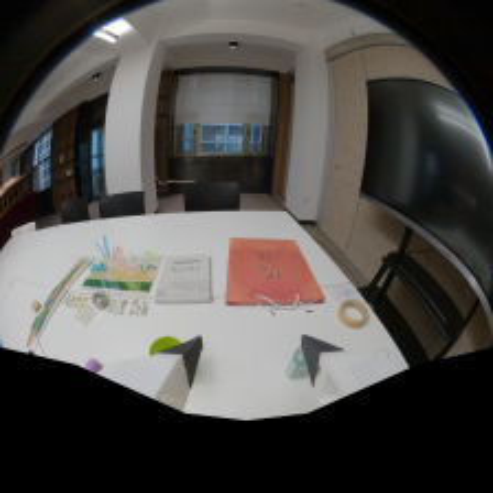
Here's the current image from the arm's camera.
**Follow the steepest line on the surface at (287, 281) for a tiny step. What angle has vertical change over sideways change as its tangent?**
0 degrees

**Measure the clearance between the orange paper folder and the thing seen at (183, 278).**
0.048 meters

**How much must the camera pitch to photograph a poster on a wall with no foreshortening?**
29 degrees

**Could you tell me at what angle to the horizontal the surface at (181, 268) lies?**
1 degree

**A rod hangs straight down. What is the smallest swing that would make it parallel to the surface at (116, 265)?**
60 degrees

